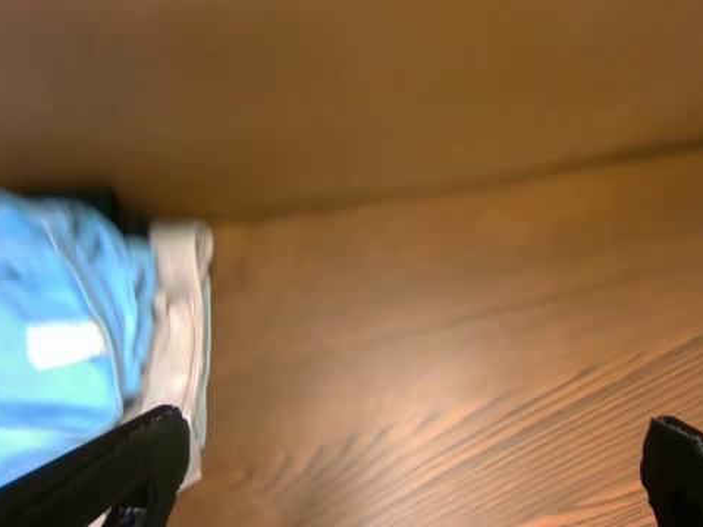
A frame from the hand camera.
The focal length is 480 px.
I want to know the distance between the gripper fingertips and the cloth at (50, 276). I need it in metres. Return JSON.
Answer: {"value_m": 0.339}
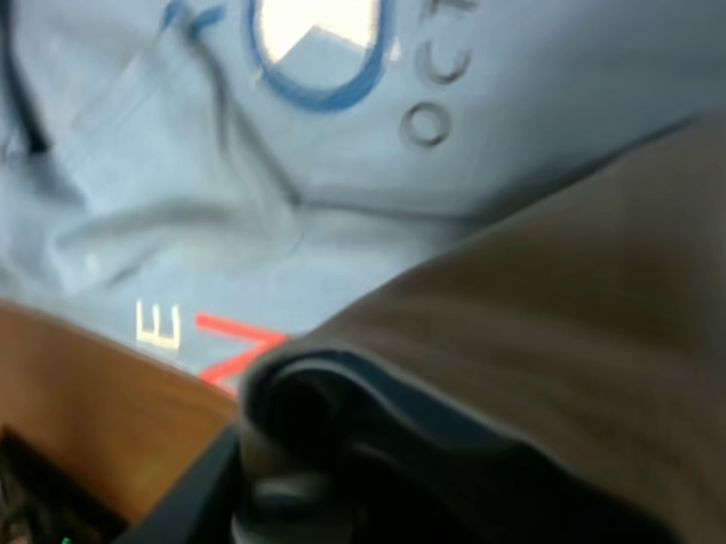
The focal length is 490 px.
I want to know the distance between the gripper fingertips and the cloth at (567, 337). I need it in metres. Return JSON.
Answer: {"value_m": 0.090}
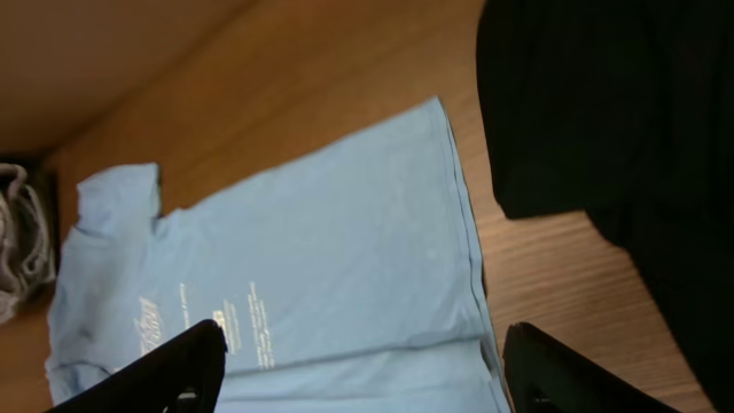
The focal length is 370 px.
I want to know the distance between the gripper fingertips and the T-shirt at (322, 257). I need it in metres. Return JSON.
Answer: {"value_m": 0.322}
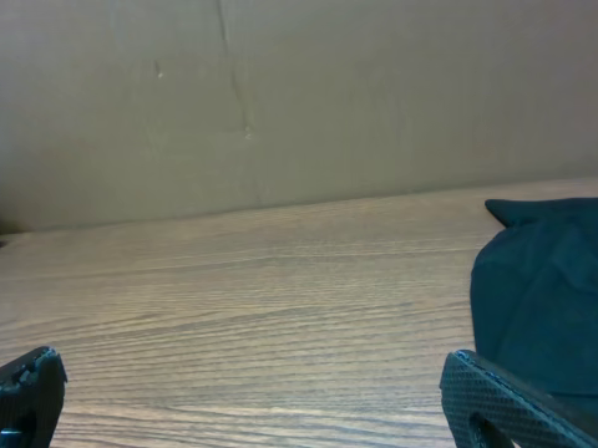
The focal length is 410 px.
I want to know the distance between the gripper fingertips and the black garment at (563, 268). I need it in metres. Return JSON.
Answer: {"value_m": 0.380}
